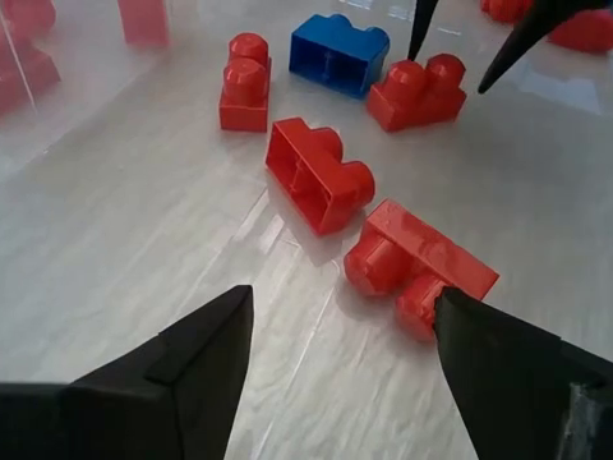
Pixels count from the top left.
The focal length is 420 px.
3D dist the red studded plastic brick near 418,100 to the blue block near 337,51 ... 6.5 centimeters
the red block near 327,184 grip opening ... 4.1 centimeters
the red studded plastic brick near 418,100 grip opening ... 6.2 centimeters
true length of the red block near 327,184 ... 6.7 centimeters
